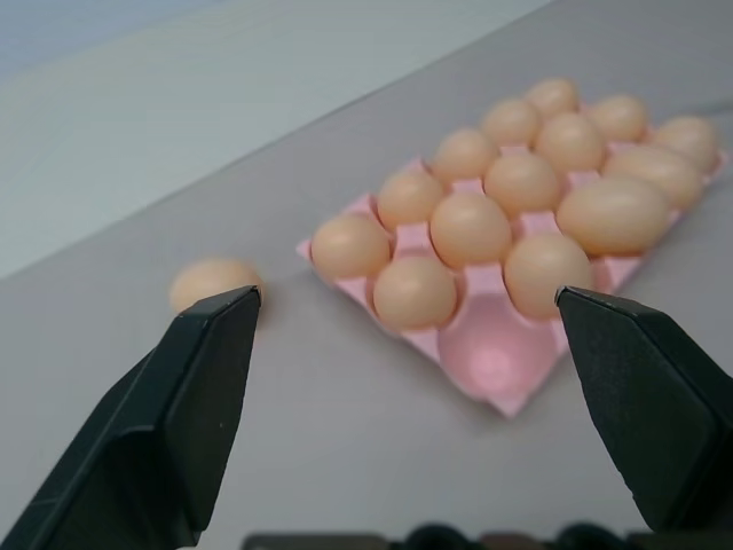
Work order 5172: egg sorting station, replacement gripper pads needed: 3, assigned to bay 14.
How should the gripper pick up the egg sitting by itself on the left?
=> Close on it slowly and gently so the shell doesn't crack.
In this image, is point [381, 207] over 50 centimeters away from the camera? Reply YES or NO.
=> NO
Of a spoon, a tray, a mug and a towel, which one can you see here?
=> Tray
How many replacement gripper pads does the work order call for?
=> 3 gripper pads
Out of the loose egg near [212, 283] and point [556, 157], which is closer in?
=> the loose egg near [212, 283]
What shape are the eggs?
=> They are rounded ovals.
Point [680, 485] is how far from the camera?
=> about 6.5 centimeters
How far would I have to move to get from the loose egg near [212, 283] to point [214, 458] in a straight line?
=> about 15.3 centimeters
